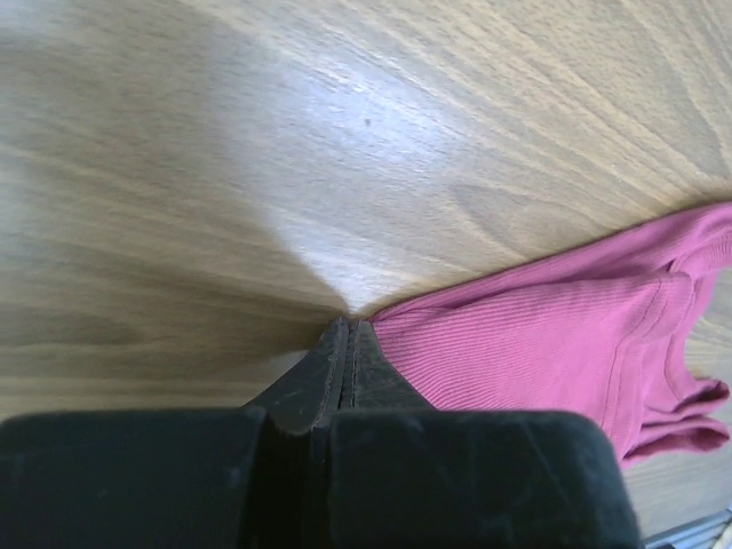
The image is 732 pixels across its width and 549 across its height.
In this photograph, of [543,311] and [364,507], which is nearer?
[364,507]

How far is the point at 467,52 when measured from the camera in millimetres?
134

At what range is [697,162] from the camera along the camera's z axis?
222 millimetres

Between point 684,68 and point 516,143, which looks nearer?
point 516,143

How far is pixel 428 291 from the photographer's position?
165 mm

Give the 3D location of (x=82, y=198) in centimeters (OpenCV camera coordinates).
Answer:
(-6.5, -1.9, 10.0)

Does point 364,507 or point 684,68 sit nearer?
point 364,507

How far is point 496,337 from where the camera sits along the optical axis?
18.7cm

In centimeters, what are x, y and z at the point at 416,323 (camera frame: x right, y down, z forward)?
(1.8, 1.5, 16.5)

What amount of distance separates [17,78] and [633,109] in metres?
0.203

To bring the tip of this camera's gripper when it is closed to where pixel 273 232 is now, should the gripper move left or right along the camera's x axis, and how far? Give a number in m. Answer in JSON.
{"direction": "left", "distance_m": 0.021}

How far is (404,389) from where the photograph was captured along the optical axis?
88 mm

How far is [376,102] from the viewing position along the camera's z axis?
0.412 ft

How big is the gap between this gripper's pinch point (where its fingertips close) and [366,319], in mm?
9

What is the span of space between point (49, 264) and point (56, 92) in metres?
0.038

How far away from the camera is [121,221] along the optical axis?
10.6 centimetres

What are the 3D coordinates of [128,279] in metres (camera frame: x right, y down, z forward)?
(-0.061, 0.000, 0.112)

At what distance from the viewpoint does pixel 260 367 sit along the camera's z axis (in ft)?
0.468

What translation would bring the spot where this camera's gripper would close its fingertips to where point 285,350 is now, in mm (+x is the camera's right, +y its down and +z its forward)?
(-21, 6, -5)

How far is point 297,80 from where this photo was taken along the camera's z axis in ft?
0.371

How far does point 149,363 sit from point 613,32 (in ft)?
0.625

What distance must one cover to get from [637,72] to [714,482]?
554 mm

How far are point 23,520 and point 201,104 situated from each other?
3.78 inches

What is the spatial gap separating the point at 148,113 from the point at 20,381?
0.239ft

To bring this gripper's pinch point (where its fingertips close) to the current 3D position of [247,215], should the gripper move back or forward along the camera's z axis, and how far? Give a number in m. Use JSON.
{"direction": "back", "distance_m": 0.029}

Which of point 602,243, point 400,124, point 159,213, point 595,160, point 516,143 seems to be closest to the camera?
point 159,213

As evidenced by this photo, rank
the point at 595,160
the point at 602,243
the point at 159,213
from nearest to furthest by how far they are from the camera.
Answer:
the point at 159,213
the point at 595,160
the point at 602,243
